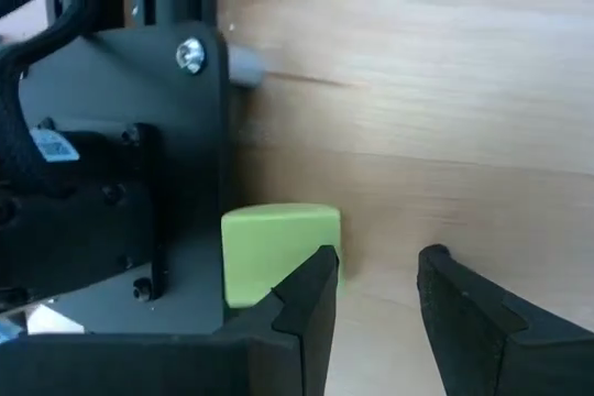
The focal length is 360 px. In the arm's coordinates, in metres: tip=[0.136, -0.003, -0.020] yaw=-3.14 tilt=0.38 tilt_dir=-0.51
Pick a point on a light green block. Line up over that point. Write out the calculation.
Light green block: pixel (277, 255)
Spot straight below the gripper: (371, 263)
Error right in the image: about -0.024 m
Error up in the image: about 0.005 m
Image right, in the arm's axes = (cos(yaw), sin(yaw)) = (cos(-3.14), sin(-3.14)) = (-1.000, -0.002)
Image up, in the arm's axes = (-sin(yaw), cos(yaw)) = (0.002, -1.000)
Move = error right * image right + error up * image up = -0.024 * (-1.000, -0.002) + 0.005 * (0.002, -1.000) = (0.024, -0.005) m
New position = tip + move = (0.136, -0.003) + (0.024, -0.005) = (0.160, -0.008) m
Distance to move = sqrt(0.024^2 + (-0.005)^2) = 0.025 m
Lined up already (within 0.02 m)? 0.025 >= 0.02, so no
